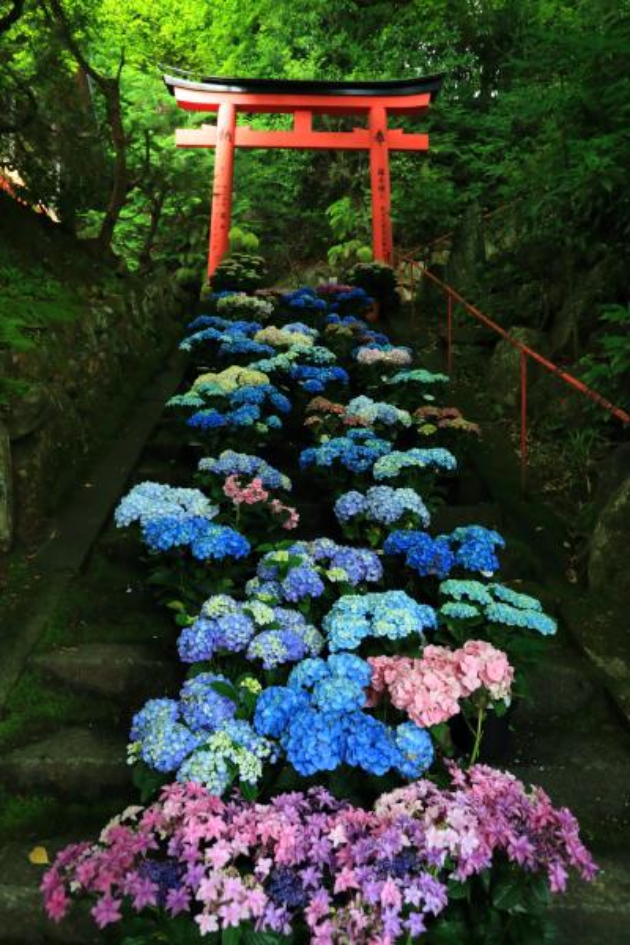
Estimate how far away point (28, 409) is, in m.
3.619
